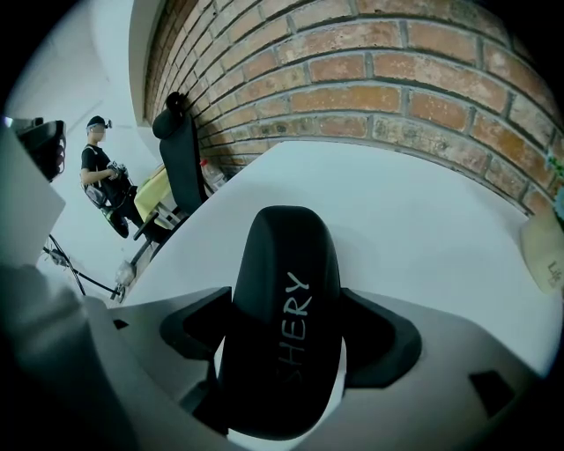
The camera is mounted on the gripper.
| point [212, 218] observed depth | 21.9 centimeters. |
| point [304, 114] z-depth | 25.5 centimeters. |
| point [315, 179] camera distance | 20.7 centimeters. |
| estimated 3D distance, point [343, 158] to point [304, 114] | 15.2 centimeters. |
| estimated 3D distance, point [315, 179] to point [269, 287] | 18.1 centimeters. |
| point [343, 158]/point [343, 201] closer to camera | Point [343, 201]. |
